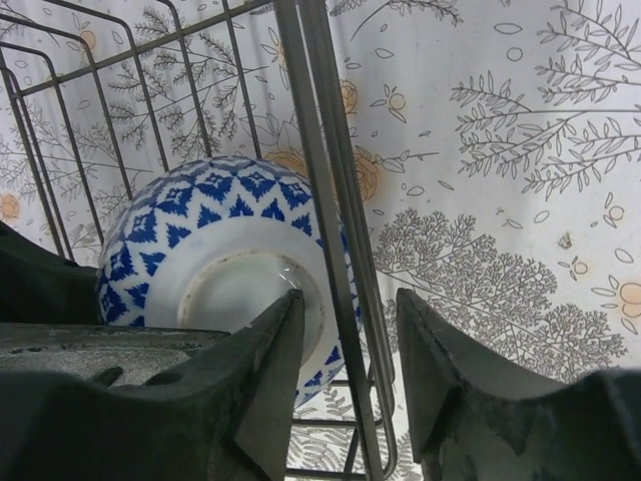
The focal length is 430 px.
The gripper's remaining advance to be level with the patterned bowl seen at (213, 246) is 0.6 inches.
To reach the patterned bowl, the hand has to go left.
